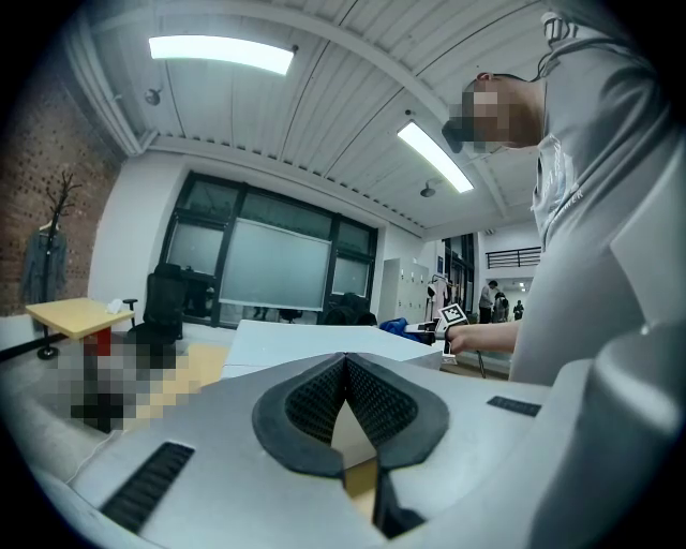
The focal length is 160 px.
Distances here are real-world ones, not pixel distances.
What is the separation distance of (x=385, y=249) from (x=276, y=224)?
2.064 m

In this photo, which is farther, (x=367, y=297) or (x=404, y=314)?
(x=367, y=297)

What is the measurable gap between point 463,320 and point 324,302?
255.0 centimetres

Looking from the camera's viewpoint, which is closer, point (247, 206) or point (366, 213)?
point (247, 206)

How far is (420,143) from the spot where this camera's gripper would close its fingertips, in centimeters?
177.8

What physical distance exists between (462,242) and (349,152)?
5322 millimetres

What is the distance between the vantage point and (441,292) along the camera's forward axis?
3458mm

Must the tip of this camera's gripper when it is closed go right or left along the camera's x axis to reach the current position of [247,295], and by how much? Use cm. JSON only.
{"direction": "left", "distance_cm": 149.0}

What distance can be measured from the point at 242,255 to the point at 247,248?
134mm

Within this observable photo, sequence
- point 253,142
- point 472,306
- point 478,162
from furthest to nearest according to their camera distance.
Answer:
1. point 472,306
2. point 253,142
3. point 478,162

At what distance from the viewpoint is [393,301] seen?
2.680 meters

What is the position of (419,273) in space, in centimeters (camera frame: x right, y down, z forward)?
(142.1, -1.6, 290.9)

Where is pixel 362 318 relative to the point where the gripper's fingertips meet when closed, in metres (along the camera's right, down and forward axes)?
(0.157, 0.352, 1.334)

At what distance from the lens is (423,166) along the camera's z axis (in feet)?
6.041

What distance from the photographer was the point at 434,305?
342.2cm

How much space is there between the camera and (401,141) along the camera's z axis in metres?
1.521

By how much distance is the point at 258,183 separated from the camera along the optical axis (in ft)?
7.239

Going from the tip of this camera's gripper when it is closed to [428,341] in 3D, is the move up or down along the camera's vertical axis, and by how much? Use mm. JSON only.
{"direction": "down", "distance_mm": 151}

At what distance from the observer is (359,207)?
2817mm

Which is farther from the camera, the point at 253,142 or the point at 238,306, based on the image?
the point at 238,306

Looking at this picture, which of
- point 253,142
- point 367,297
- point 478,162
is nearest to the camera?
point 478,162

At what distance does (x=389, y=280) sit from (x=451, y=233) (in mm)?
1834

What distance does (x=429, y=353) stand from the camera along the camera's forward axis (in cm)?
33.0

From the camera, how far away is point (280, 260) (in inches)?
98.88

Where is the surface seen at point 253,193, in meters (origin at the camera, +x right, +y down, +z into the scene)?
(-1.527, -1.364, 2.336)

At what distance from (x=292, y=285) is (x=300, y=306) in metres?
0.375

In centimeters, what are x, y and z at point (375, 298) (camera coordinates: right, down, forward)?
(60.2, 46.5, 309.0)
